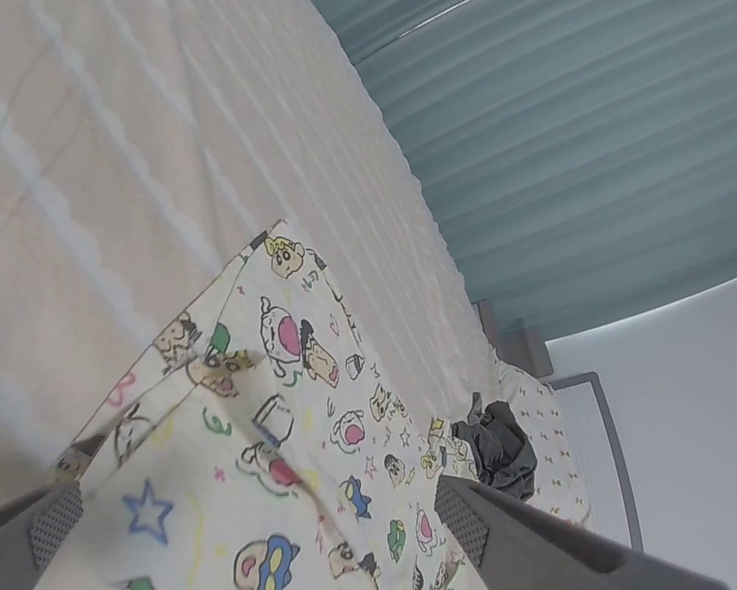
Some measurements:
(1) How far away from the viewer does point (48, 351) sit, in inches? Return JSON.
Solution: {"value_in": 4.8}
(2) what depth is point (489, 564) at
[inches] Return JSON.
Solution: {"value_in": 3.0}
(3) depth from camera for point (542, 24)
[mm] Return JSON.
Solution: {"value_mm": 1176}
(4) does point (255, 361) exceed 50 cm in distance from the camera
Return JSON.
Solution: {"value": false}
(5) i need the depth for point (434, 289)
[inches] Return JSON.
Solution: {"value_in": 36.0}
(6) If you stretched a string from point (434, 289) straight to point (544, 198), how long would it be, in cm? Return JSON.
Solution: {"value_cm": 99.0}
